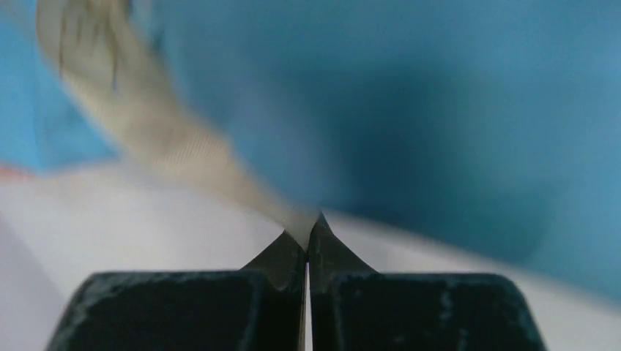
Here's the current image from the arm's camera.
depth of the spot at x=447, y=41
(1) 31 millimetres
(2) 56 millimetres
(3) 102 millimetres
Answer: (3)
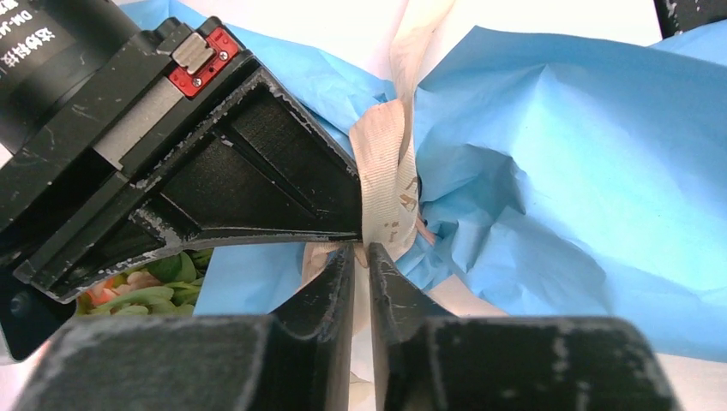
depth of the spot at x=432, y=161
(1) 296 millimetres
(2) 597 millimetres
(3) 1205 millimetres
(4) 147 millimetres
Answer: (4)
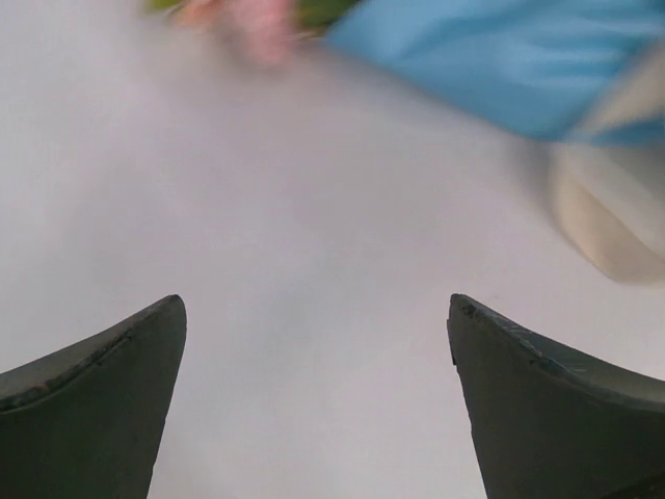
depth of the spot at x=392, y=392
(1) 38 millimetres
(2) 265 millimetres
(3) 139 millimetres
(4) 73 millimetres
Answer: (2)
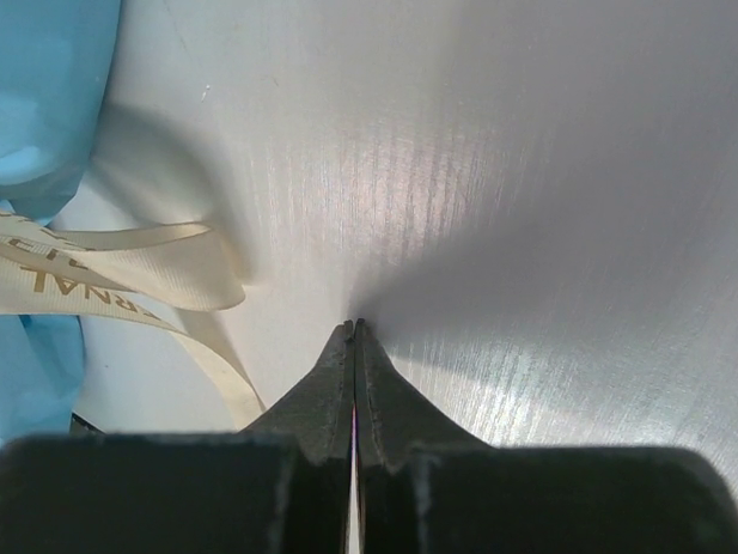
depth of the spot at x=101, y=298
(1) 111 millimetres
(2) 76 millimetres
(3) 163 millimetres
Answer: (3)
